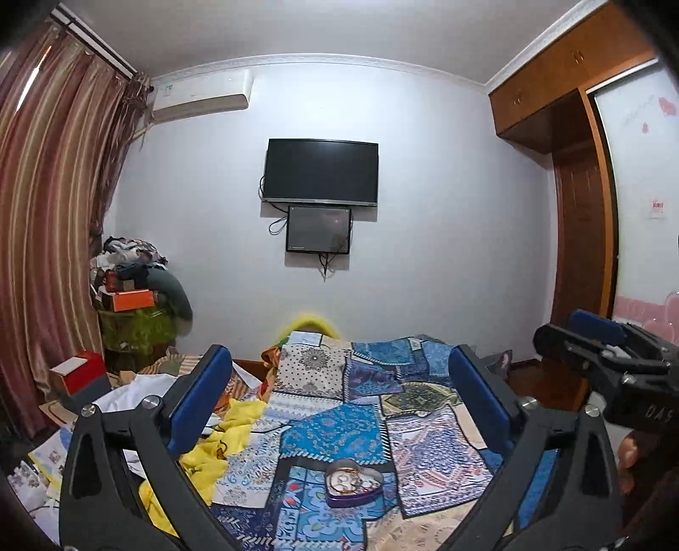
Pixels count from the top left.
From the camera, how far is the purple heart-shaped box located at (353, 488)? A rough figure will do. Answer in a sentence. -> The estimated depth of the purple heart-shaped box located at (353, 488) from the camera is 31 centimeters.
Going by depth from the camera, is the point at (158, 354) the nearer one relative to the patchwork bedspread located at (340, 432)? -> No
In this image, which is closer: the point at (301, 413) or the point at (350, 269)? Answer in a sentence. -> In this photo, of the point at (301, 413) and the point at (350, 269), the one closer to the camera is the point at (301, 413).
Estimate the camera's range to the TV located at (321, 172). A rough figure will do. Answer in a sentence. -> The image puts the TV located at (321, 172) at a depth of 158 centimeters.
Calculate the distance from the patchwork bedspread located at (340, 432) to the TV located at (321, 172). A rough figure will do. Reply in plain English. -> Straight-line distance, the patchwork bedspread located at (340, 432) to the TV located at (321, 172): 148 centimeters.
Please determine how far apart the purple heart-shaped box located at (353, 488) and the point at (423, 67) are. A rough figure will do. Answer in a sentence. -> The 3D distance between the purple heart-shaped box located at (353, 488) and the point at (423, 67) comes to 252 centimeters.
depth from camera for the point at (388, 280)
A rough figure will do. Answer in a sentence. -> From where the picture was taken, the point at (388, 280) is about 173 centimeters away.
